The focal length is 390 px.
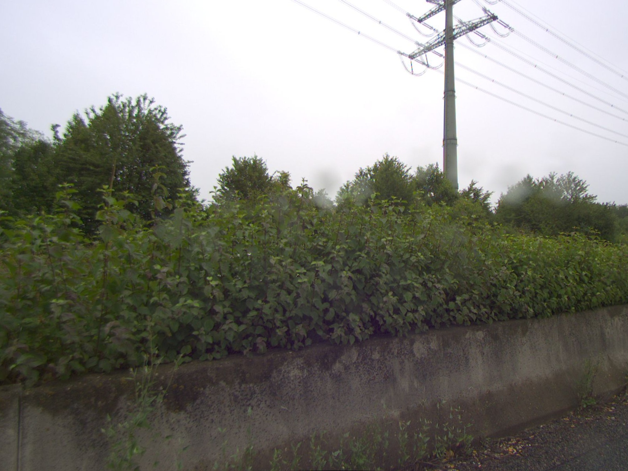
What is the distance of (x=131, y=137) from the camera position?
85.9 feet

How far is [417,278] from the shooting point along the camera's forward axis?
2957 mm

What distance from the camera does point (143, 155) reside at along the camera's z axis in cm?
2609

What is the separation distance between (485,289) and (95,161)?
28.1 m

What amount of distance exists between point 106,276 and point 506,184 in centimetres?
5186

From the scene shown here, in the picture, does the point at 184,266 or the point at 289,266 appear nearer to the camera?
the point at 184,266

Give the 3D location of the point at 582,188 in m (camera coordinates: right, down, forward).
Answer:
(28.65, -4.79, 39.48)

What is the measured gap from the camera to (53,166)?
25664 millimetres

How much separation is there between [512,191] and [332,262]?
159 feet

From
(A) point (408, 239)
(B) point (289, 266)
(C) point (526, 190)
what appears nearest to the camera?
(B) point (289, 266)

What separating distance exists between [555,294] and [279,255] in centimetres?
272

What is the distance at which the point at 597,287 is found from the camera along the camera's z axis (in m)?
3.84

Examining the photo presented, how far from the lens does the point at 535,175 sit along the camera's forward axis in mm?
45874

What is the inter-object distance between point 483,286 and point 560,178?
44.5m

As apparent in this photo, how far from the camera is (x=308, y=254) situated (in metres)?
3.10

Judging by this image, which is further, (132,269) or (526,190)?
(526,190)

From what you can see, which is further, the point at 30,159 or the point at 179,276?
the point at 30,159

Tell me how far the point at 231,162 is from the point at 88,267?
104 ft

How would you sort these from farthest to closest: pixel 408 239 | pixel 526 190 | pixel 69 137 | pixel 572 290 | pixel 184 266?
pixel 526 190
pixel 69 137
pixel 572 290
pixel 408 239
pixel 184 266

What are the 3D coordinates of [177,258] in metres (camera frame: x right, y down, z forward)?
(-0.81, 0.13, 2.36)

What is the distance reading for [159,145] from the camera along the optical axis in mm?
25900

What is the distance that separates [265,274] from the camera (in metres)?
2.46

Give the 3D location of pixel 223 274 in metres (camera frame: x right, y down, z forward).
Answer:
(-0.63, 0.27, 2.78)
